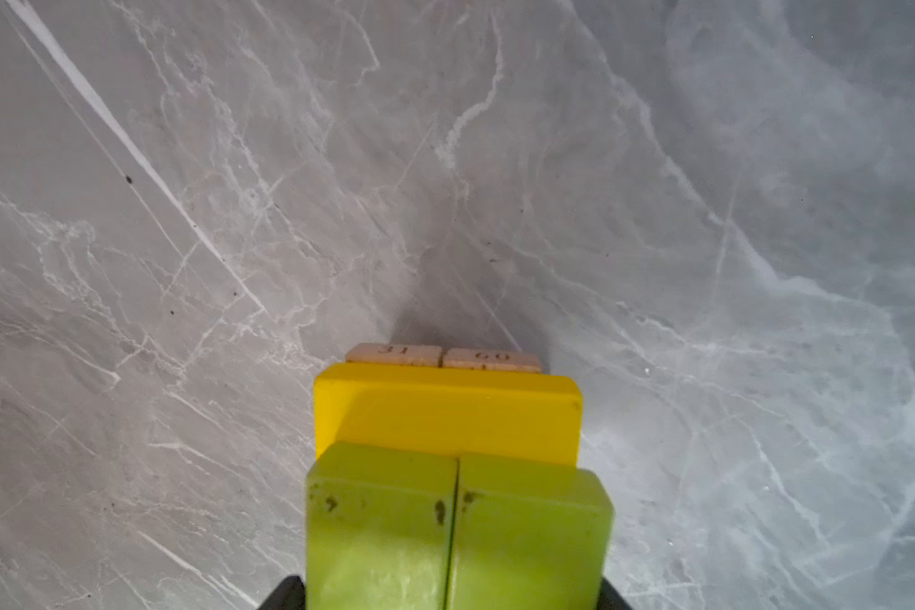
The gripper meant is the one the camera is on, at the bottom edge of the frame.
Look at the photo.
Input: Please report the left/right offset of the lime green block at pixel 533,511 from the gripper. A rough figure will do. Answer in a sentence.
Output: The arm's lateral step to align the jaws with the lime green block at pixel 533,511 is 2 centimetres to the right.
